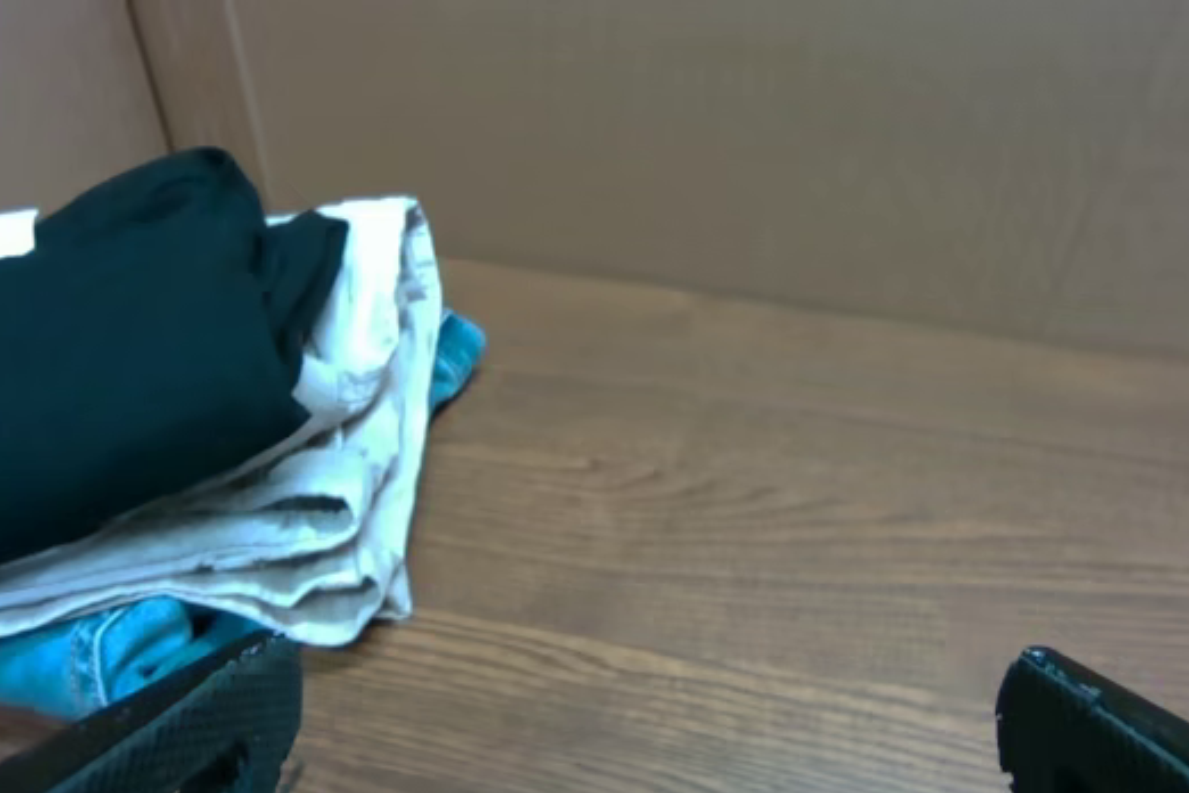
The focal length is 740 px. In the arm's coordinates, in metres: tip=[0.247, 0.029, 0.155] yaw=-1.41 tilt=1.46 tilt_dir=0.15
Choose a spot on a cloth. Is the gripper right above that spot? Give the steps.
Cloth: at (115, 342)
Going straight down, the gripper lands: below the image
Error right in the image: about -0.165 m
Error up in the image: about 0.142 m
Image right, in the arm's axes = (cos(yaw), sin(yaw)) = (cos(-1.41), sin(-1.41)) = (0.160, -0.987)
Image up, in the arm's axes = (-sin(yaw), cos(yaw)) = (0.987, 0.160)
Move = error right * image right + error up * image up = -0.165 * (0.160, -0.987) + 0.142 * (0.987, 0.160) = (0.114, 0.186) m
New position = tip + move = (0.247, 0.029) + (0.114, 0.186) = (0.361, 0.215) m
Distance to move = sqrt(0.114^2 + 0.186^2) = 0.218 m
Lined up (within 0.02 m)? 0.218 >= 0.02, so no
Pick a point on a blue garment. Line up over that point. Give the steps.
Blue garment: at (58, 671)
Going straight down, the gripper lands: below the image
Error right in the image: about -0.174 m
Error up in the image: about 0.087 m
Image right, in the arm's axes = (cos(yaw), sin(yaw)) = (cos(-1.41), sin(-1.41)) = (0.160, -0.987)
Image up, in the arm's axes = (-sin(yaw), cos(yaw)) = (0.987, 0.160)
Move = error right * image right + error up * image up = -0.174 * (0.160, -0.987) + 0.087 * (0.987, 0.160) = (0.058, 0.186) m
New position = tip + move = (0.247, 0.029) + (0.058, 0.186) = (0.305, 0.215) m
Distance to move = sqrt(0.058^2 + 0.186^2) = 0.195 m
Lined up before moving (within 0.02 m)? 0.195 >= 0.02, so no
